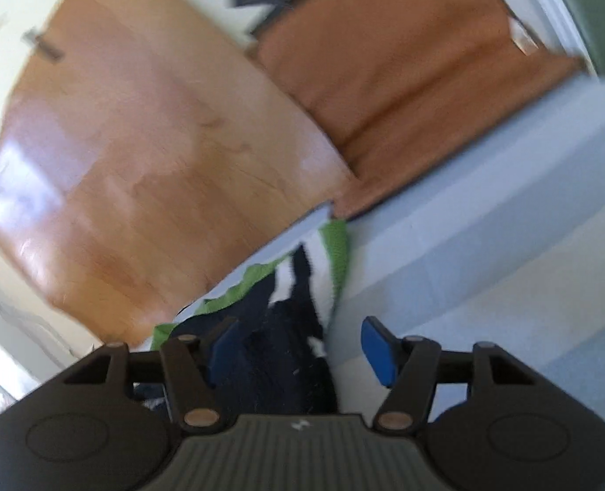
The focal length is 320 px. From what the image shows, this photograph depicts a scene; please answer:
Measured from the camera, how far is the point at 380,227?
27.6 centimetres

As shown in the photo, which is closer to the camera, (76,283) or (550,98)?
(550,98)

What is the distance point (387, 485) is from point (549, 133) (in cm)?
24.9

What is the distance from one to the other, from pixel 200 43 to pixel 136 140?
0.195 meters

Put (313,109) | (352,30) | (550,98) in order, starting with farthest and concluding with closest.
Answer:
1. (313,109)
2. (352,30)
3. (550,98)

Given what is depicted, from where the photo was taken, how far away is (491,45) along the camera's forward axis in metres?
0.323

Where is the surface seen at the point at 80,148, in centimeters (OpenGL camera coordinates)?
(-41.1, 18.1, -48.1)

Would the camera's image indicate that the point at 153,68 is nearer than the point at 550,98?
No

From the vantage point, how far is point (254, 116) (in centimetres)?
43.9

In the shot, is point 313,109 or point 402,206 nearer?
point 402,206

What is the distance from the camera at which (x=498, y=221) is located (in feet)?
0.564

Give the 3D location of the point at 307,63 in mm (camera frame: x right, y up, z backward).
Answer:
(8, 243, -386)

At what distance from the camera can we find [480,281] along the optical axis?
155mm

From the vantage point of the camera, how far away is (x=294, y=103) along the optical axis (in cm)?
41.4

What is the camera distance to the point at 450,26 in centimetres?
32.5

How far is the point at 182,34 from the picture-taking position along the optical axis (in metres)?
0.378

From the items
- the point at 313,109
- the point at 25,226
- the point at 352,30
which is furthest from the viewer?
the point at 25,226

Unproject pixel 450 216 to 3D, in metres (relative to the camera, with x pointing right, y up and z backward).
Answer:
(0.104, 0.021, -0.212)

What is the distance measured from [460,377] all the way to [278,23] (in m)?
0.446

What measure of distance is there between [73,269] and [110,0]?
59.9 cm

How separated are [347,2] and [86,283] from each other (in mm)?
788

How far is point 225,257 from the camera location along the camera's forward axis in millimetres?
584

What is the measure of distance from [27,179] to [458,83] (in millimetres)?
829
